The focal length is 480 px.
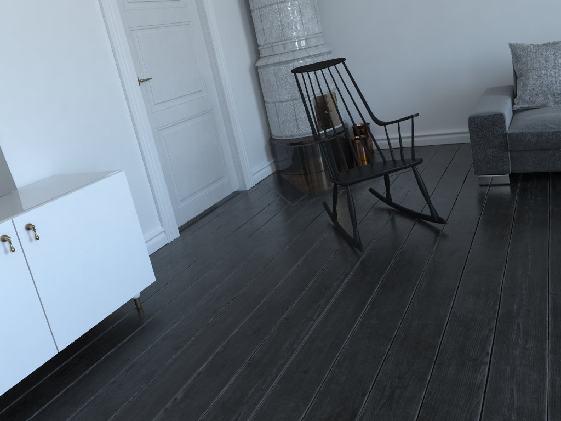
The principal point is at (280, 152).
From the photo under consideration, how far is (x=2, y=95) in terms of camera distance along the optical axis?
2469mm

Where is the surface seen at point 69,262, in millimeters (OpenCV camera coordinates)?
(-922, 481, 2112)

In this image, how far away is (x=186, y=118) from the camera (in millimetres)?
3750

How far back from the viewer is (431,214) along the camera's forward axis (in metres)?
2.73

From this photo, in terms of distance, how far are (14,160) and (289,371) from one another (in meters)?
1.76

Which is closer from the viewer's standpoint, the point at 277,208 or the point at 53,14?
the point at 53,14

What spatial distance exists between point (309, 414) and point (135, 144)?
215cm

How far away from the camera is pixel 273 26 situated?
4160 mm

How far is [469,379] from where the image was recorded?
158 cm

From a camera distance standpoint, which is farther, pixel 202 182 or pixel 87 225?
pixel 202 182

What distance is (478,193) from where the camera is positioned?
3.09m

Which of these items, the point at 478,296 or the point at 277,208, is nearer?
the point at 478,296

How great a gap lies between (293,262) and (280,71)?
6.59 feet

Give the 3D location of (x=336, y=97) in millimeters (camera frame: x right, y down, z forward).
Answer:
(512, -507, 4394)

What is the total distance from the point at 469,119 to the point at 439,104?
1.23 m

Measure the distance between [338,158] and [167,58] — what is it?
5.70 feet

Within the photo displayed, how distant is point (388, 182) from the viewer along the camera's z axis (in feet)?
10.0

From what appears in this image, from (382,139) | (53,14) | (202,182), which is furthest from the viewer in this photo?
(382,139)

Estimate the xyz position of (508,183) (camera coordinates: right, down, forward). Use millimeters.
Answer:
(1475, 197, 3125)

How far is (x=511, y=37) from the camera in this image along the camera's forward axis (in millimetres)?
3882

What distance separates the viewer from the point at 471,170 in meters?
3.55

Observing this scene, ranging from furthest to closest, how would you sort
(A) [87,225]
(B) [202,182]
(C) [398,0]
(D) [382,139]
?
(D) [382,139] → (C) [398,0] → (B) [202,182] → (A) [87,225]

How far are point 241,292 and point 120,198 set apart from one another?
30.4 inches
